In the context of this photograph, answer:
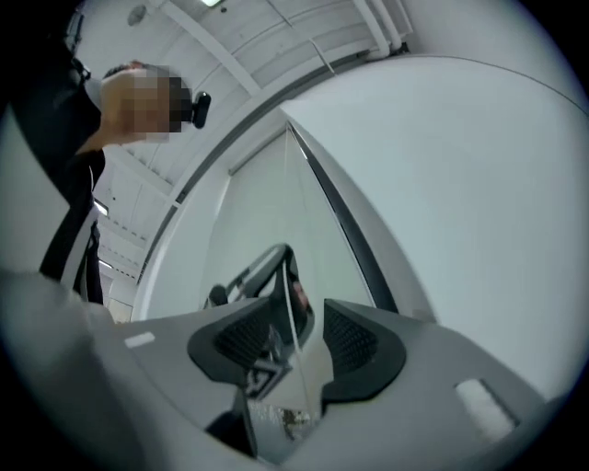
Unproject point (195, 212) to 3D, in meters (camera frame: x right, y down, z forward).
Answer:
(-0.638, -0.122, 0.730)

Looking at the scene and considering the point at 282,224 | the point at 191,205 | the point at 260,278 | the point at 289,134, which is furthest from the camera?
the point at 289,134

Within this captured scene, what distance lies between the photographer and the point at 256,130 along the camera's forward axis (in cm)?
101.6

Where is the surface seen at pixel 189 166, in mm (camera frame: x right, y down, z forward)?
(-1182, -715, 1168)

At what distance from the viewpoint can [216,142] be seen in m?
1.070

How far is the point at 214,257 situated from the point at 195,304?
0.258 m

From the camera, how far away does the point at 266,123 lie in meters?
0.988

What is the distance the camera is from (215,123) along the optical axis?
3.474ft

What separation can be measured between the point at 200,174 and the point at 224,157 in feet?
1.650

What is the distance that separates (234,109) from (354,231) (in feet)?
5.127

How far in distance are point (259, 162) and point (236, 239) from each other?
2.164 feet

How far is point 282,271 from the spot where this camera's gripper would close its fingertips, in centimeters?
7.3

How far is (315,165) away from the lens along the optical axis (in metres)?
0.569

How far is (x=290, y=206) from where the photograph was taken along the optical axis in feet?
1.778

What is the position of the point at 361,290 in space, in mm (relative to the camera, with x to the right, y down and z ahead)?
(136, 128, 282)

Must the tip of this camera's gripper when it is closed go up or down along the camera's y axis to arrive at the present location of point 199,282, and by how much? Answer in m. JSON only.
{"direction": "down", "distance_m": 0.195}

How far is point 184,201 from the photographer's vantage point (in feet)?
4.683

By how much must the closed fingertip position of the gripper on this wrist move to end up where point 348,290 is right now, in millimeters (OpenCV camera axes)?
(118, 78, 189)

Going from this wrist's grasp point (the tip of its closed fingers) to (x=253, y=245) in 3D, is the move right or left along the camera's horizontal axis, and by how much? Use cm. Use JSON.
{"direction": "left", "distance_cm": 18.2}

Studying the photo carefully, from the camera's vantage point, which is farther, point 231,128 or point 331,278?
point 231,128

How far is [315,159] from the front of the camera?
0.586 m

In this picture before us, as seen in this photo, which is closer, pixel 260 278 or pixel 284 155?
pixel 260 278

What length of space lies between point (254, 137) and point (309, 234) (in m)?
1.136

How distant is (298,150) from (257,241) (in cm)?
57.0

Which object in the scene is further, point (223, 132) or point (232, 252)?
point (223, 132)

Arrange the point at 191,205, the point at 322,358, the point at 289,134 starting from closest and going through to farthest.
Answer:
the point at 322,358
the point at 191,205
the point at 289,134

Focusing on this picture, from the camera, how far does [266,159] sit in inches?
36.51
